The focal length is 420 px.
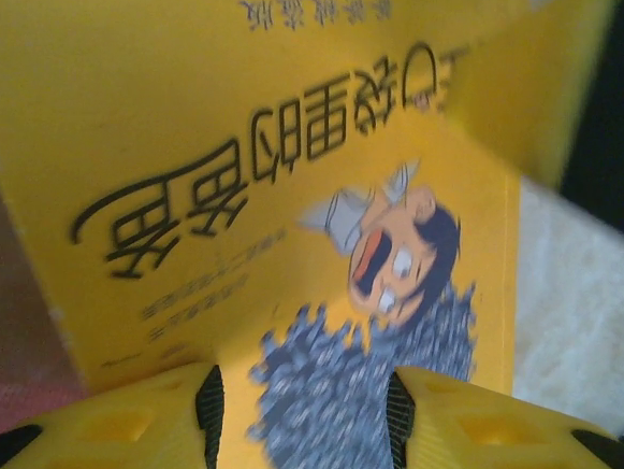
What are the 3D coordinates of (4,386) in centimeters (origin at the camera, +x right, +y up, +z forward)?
(-6.2, -3.1, 8.3)

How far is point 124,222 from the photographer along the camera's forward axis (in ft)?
0.25

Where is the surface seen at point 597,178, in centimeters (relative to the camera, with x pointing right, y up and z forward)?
(4.5, 0.9, 6.7)

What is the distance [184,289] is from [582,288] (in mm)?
229

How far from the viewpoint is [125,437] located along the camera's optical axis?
0.07 metres

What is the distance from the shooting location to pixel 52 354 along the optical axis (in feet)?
0.28

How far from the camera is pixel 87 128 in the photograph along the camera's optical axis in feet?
0.23

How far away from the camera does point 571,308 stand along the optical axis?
0.760 feet

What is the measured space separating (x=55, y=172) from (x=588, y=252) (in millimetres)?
248

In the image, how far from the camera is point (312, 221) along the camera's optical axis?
0.10 meters

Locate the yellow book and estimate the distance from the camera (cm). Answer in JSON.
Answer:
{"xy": [319, 184], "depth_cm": 10.1}

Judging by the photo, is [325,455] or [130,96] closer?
[130,96]

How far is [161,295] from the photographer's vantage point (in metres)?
0.08

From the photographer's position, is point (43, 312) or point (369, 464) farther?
point (369, 464)

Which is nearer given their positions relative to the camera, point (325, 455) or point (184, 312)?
point (184, 312)

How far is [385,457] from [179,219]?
112 mm

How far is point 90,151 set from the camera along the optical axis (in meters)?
0.07
